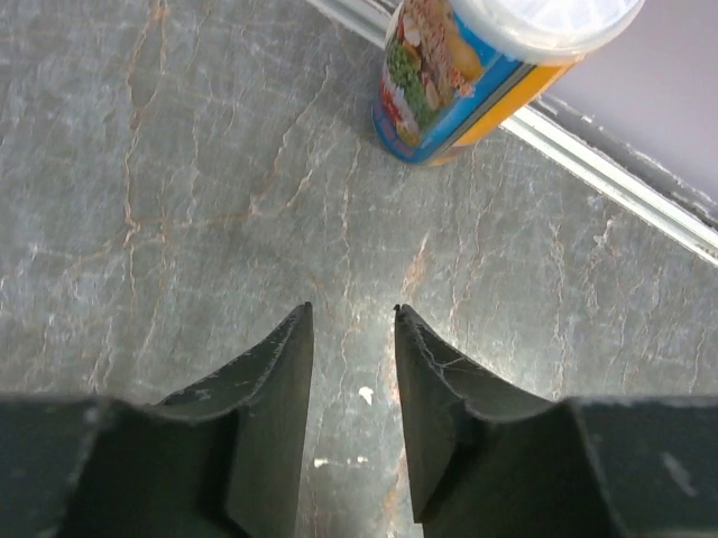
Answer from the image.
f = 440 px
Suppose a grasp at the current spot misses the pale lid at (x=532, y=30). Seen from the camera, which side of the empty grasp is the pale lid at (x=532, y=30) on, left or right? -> Right
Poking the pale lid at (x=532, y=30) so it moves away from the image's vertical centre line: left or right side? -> Left
